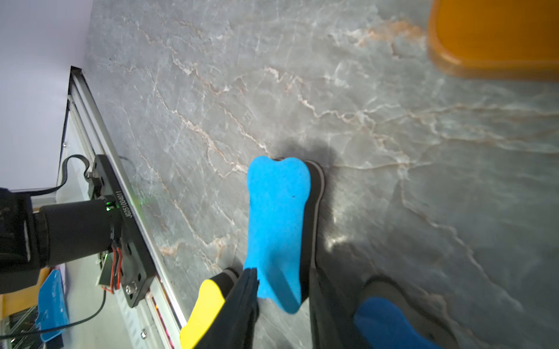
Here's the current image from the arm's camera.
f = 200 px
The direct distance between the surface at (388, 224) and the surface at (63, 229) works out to 29.9 centimetres.
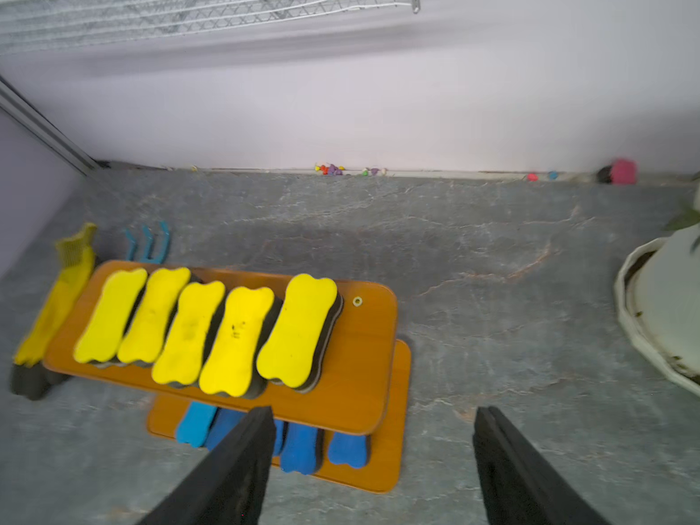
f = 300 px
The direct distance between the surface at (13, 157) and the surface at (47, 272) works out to 22.4 centimetres.
